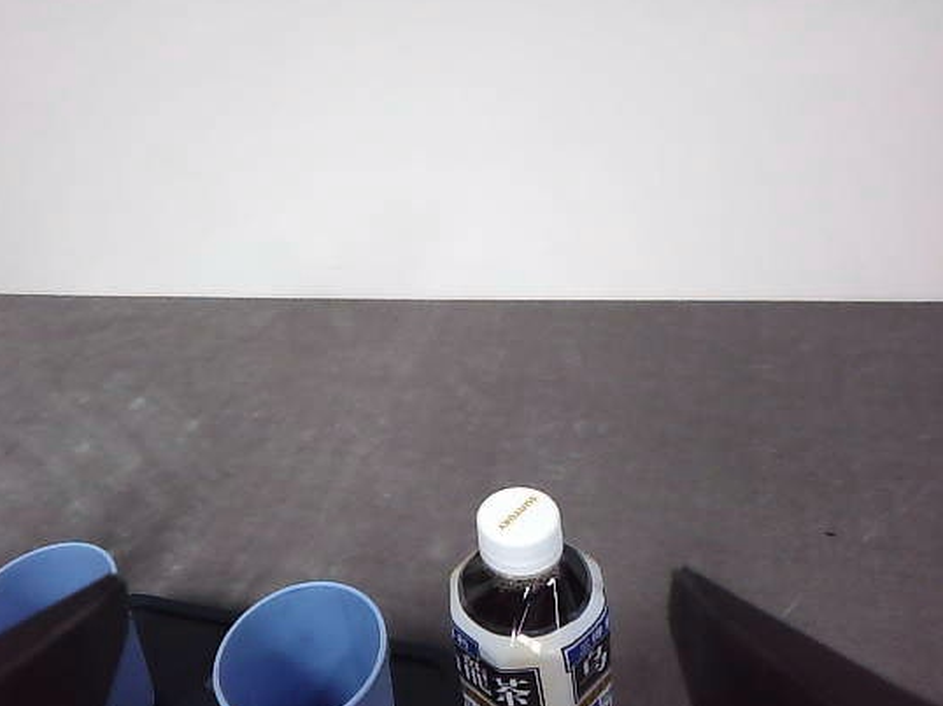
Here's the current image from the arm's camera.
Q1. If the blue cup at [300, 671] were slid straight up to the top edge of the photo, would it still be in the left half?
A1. Yes.

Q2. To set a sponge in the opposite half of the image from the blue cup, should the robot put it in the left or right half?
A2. Right.

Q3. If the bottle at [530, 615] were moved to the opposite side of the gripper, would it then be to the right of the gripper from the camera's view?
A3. No.

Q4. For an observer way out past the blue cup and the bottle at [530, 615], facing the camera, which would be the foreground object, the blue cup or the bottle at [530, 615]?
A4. The blue cup.

